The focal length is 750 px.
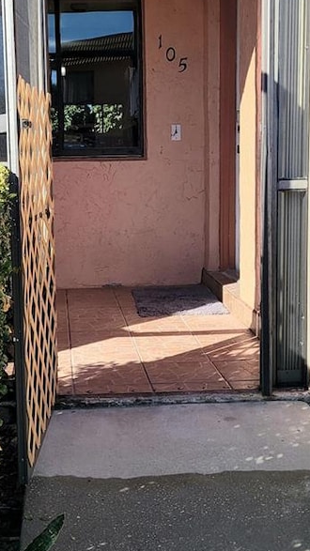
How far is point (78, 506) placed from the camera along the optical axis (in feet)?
10.2

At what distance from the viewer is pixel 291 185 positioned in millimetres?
4084

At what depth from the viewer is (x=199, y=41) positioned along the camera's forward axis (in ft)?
22.5

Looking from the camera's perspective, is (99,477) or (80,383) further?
(80,383)

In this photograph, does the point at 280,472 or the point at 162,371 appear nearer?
the point at 280,472

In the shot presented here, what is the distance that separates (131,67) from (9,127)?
4351 mm

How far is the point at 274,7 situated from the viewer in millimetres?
3913

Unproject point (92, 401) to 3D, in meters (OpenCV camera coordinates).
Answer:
(-0.35, 0.70, 4.17)

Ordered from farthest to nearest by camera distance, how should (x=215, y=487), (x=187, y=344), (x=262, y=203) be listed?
(x=187, y=344) > (x=262, y=203) > (x=215, y=487)

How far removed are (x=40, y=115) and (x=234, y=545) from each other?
2157 millimetres

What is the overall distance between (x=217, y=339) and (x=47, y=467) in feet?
7.18

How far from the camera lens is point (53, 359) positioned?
4024 mm

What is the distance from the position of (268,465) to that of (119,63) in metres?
4.60

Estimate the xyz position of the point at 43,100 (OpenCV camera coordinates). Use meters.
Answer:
(-0.57, -0.89, 3.78)

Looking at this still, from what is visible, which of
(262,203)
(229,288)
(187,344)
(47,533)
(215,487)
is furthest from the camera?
(229,288)

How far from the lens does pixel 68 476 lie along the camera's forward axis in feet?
11.0

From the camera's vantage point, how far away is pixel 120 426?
3.89 m

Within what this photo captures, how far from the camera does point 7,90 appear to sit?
110 inches

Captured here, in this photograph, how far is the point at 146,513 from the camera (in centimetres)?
307

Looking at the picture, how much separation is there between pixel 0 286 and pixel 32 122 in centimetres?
120

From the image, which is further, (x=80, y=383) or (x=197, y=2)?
(x=197, y=2)

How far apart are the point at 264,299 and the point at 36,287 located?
1.35 m

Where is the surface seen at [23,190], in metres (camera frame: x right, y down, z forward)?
(-0.55, -0.35, 3.06)
